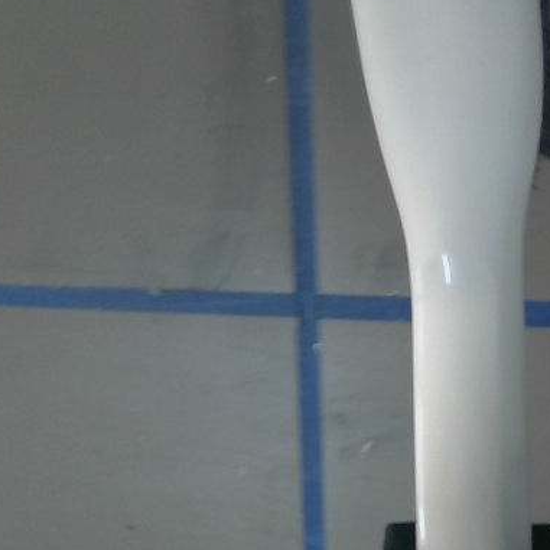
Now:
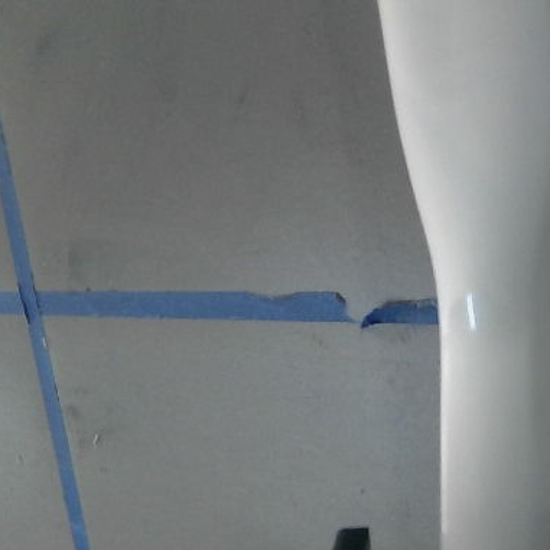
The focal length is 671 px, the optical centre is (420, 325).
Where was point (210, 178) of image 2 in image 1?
out of view
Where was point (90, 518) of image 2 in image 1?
[337, 529]
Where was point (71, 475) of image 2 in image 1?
[321, 484]
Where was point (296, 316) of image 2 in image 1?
out of view
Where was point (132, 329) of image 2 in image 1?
hidden
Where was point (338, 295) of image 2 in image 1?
out of view
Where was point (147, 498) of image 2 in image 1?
hidden
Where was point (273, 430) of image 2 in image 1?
out of view
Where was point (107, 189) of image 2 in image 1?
hidden
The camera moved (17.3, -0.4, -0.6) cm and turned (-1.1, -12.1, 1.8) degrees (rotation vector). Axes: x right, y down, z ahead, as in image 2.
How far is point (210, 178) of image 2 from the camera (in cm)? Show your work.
In image 1: out of view, so can't triangulate
Estimated depth ≈ 22.2 cm
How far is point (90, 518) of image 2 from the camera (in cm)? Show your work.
In image 1: (337, 529)
Lens distortion: small
Without the rotation = (337, 529) rotated by (1.1, 12.1, -1.8) degrees = (486, 515)
Parallax in x = 486 − 90 = 396 px
Pixels from centre = 486 − 420 = 66 px
Depth = (focal length × move right − pixels from centre × move ahead) / parallax = (671 × 17.3 − 66 × (-0.6)) / 396 = (11608.3 − (-39.6)) / 396 = 11647.9 / 396 = 29.4 cm
